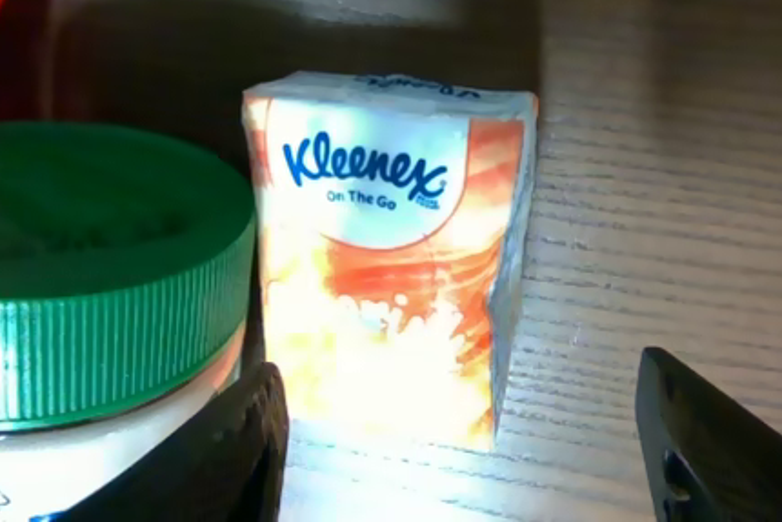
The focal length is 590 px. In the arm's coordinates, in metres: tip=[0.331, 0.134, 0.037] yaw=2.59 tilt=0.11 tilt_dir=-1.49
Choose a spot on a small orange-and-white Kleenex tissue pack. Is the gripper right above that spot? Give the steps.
Small orange-and-white Kleenex tissue pack: pixel (390, 259)
Spot straight below the gripper: (452, 349)
Error right in the image ≈ -0.012 m
Error up in the image ≈ 0.017 m
Image right, in the arm's axes = (cos(yaw), sin(yaw)) = (cos(2.59), sin(2.59)) = (-0.852, 0.524)
Image up, in the arm's axes = (-sin(yaw), cos(yaw)) = (-0.524, -0.852)
Move = error right × image right + error up × image up = -0.012 × (-0.852, 0.524) + 0.017 × (-0.524, -0.852) = (0.001, -0.021) m
Goal = tip + move = (0.331, 0.134) + (0.001, -0.021) = (0.332, 0.113) m
Length of the move = √(0.001² + (-0.021)²) = 0.021 m
Lined up (within 0.02 m)? 0.021 ≥ 0.02, so no
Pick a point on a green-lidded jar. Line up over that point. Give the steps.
Green-lidded jar: pixel (44, 295)
Spot straight below the gripper: (452, 349)
Error right in the image ≈ -0.056 m
Error up in the image ≈ 0.023 m
Image right, in the arm's axes = (cos(yaw), sin(yaw)) = (cos(2.59), sin(2.59)) = (-0.852, 0.524)
Image up, in the arm's axes = (-sin(yaw), cos(yaw)) = (-0.524, -0.852)
Move = error right × image right + error up × image up = -0.056 × (-0.852, 0.524) + 0.023 × (-0.524, -0.852) = (0.036, -0.049) m
Goal = tip + move = (0.331, 0.134) + (0.036, -0.049) = (0.367, 0.085) m
Length of the move = √(0.036² + (-0.049)²) = 0.061 m
Lined up already (within 0.02 m)? 0.061 ≥ 0.02, so no
